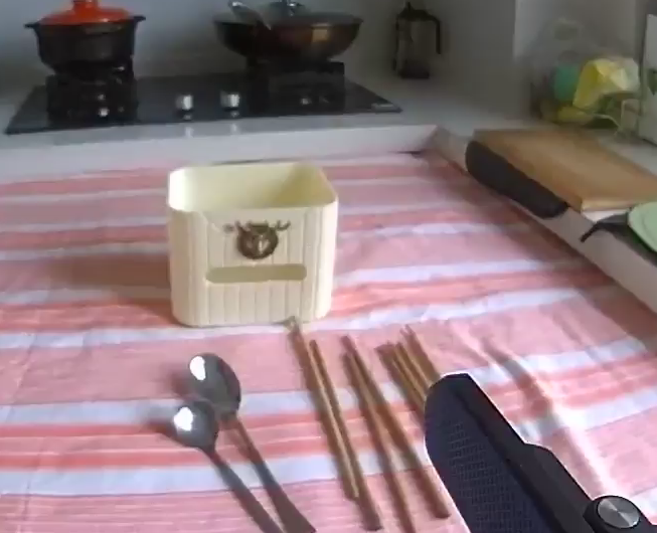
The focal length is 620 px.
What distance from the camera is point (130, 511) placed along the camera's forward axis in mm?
390

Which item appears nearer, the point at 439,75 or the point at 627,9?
the point at 627,9

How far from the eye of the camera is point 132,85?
3.913 ft

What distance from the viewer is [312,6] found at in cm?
150.9

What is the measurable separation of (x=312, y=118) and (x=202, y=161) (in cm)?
23.4

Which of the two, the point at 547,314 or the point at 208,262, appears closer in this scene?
the point at 208,262

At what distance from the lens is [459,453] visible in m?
0.106

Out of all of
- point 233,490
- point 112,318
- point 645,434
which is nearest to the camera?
point 233,490

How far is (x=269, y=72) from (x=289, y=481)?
0.967m

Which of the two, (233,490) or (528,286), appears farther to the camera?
(528,286)

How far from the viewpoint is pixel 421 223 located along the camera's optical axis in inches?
33.30

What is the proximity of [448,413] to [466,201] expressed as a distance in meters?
0.852

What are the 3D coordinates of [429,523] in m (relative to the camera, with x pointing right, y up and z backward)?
(0.078, -0.177, -0.406)

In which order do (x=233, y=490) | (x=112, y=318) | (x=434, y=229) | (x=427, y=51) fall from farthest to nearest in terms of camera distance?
(x=427, y=51)
(x=434, y=229)
(x=112, y=318)
(x=233, y=490)

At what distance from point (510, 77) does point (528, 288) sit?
0.680 m

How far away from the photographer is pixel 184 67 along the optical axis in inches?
57.93

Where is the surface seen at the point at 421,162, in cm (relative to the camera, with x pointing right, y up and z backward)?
(16.8, 17.9, -108.6)

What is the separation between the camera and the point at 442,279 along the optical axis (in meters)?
0.718

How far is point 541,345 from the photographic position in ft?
1.993

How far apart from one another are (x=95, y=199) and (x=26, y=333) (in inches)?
13.81

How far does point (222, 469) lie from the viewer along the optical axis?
17.32 inches

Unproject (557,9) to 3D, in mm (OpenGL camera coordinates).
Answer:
(520, 517, -1190)

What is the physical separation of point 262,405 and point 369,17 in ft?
4.328
